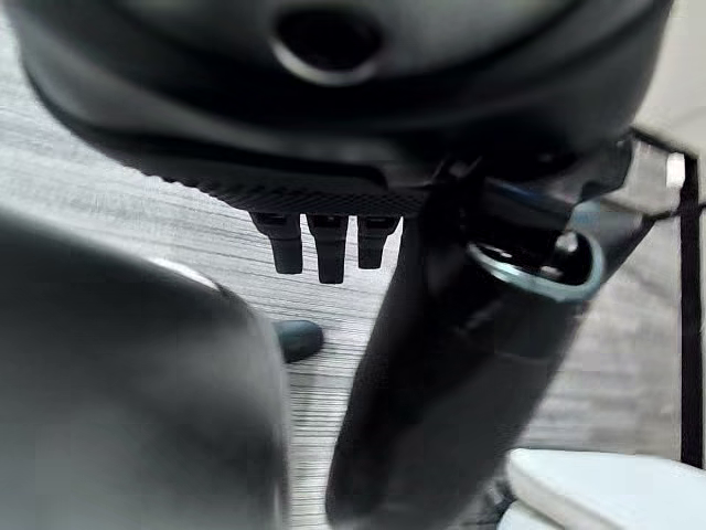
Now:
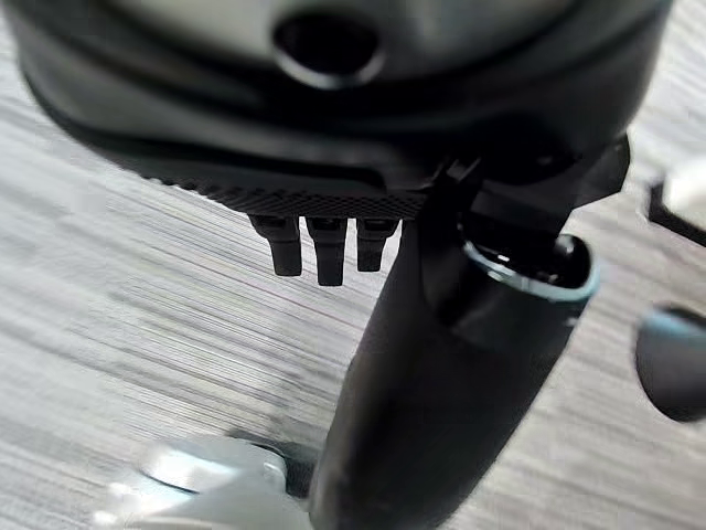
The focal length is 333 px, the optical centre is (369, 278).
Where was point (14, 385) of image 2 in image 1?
out of view
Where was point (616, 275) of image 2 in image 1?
hidden
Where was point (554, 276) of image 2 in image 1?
on the gripper
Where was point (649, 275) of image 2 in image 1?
hidden
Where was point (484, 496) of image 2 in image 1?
hidden
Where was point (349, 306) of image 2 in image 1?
[233, 235]
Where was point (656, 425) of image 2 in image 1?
hidden
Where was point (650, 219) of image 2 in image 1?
hidden
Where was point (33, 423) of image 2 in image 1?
out of view
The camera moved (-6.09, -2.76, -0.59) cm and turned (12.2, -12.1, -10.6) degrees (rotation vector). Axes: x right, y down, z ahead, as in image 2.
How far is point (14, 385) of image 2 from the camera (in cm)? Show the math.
Same point in image 1: out of view, so can't triangulate
Depth by eye ≈ 48.5 cm
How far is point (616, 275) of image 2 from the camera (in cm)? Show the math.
Same point in image 1: hidden, so can't triangulate
Depth by eye ≈ 68.4 cm
